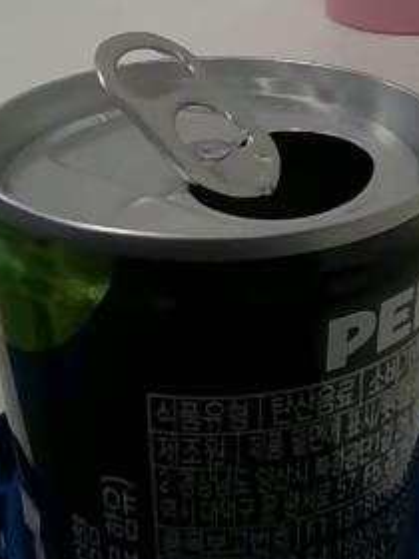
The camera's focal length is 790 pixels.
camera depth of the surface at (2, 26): 63.5 cm
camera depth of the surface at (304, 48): 49.7 cm
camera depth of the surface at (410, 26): 48.4 cm
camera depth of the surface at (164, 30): 56.5 cm
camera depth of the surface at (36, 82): 52.1 cm
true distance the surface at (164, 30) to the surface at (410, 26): 18.3 cm
